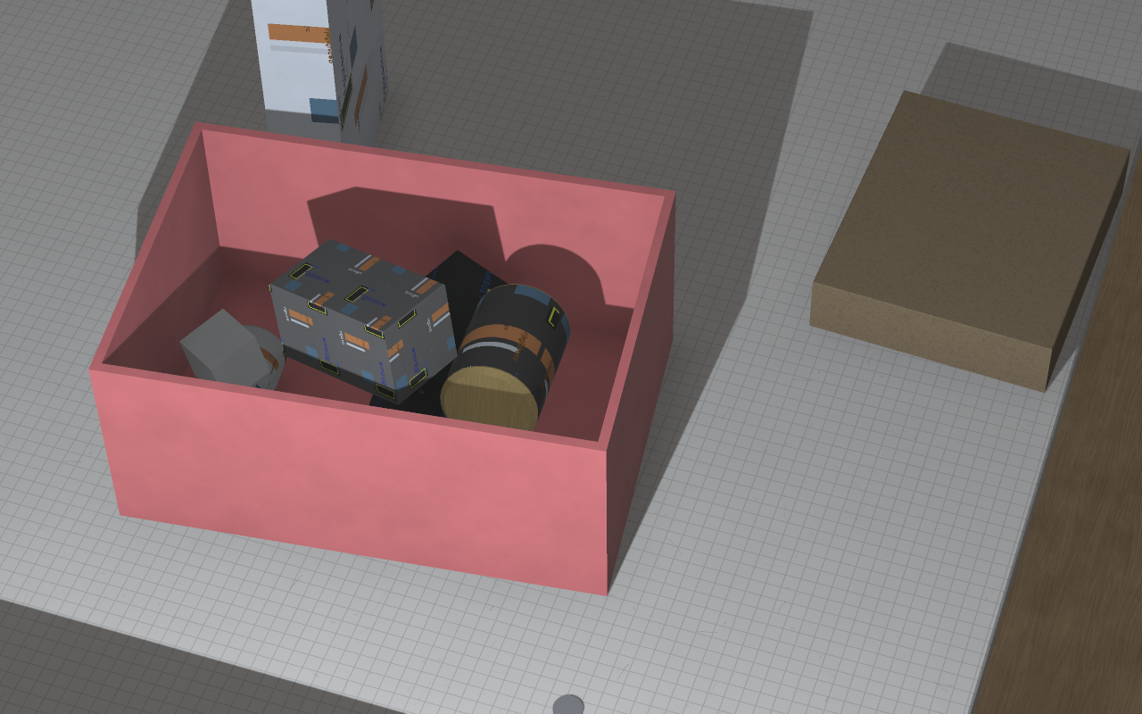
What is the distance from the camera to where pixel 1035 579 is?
10.808ft

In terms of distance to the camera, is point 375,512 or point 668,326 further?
point 668,326

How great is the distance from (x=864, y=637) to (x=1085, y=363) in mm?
1495

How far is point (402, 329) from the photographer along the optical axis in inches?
80.15

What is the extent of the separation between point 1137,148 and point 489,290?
1.964 feet

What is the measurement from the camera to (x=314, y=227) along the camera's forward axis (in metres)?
2.26

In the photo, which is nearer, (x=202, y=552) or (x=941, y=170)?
(x=202, y=552)

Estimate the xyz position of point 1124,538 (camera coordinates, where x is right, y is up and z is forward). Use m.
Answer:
(0.648, -0.213, 3.332)

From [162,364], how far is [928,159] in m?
0.65

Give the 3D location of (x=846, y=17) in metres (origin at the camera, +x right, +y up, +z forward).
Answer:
(0.245, 0.302, 2.533)

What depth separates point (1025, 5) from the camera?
2540 millimetres

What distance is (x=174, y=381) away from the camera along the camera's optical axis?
203.7 cm

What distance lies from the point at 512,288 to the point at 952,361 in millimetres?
370

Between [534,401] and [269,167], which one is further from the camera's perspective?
[269,167]

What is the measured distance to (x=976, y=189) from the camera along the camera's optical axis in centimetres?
231.8

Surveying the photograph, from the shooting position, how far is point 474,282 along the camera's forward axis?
220.4 cm

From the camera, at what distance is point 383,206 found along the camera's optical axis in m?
2.23
